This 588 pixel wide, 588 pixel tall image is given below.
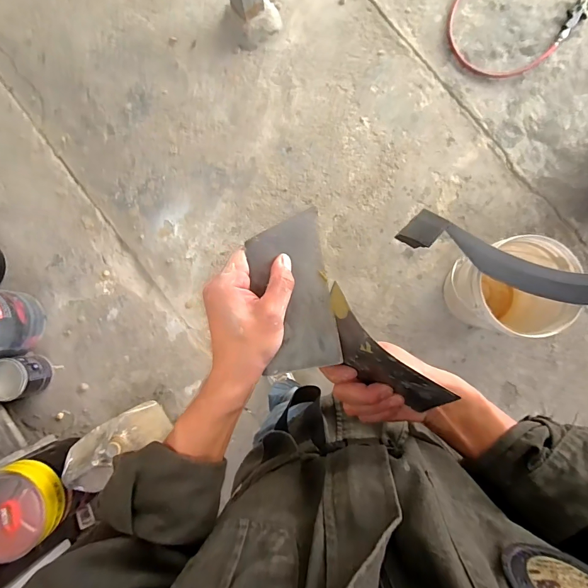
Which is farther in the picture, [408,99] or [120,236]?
[120,236]

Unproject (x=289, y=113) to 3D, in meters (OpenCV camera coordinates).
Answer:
(-0.017, -0.743, 1.463)

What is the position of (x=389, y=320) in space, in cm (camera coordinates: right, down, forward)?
(37.2, 10.2, 139.0)

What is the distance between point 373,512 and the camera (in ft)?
0.847

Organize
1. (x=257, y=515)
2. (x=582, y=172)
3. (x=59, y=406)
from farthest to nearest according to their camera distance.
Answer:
(x=59, y=406) → (x=582, y=172) → (x=257, y=515)

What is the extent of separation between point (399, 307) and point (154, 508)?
122.2cm

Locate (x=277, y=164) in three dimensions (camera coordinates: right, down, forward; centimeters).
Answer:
(-6.5, -52.6, 144.9)

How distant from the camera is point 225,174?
1482 mm

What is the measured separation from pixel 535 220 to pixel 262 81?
1.207 metres

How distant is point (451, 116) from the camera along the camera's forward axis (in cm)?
139.3

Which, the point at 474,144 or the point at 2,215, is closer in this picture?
the point at 474,144

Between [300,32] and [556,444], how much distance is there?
5.450 ft

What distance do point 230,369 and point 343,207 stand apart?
1.241m

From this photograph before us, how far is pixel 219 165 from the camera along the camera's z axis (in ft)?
4.871

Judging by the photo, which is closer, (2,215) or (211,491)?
(211,491)

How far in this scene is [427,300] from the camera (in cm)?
137.4

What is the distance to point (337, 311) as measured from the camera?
322mm

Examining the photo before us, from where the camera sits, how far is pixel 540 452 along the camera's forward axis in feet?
1.027

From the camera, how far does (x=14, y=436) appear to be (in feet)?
4.109

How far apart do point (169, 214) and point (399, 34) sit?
1.168 metres

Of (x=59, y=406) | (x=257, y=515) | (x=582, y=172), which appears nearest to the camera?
(x=257, y=515)

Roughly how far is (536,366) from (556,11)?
1.328 metres

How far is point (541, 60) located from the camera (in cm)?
134.3
